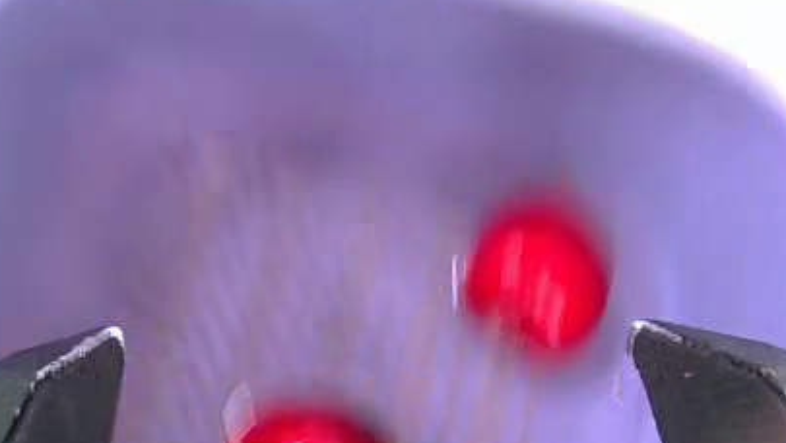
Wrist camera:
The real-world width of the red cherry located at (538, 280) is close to 3 centimeters.
